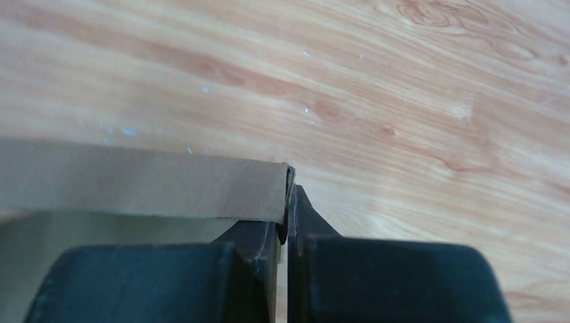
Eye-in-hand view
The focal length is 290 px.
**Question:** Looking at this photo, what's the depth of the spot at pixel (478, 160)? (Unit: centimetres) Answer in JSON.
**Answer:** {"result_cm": 22.4}

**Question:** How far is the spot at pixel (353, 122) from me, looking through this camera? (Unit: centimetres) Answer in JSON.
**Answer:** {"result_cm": 20.6}

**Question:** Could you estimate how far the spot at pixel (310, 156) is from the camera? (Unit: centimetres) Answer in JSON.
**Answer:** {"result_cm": 19.8}

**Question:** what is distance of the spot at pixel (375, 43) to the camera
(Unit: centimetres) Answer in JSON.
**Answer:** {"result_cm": 21.5}

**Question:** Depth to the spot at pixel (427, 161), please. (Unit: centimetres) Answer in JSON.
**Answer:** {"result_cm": 21.5}

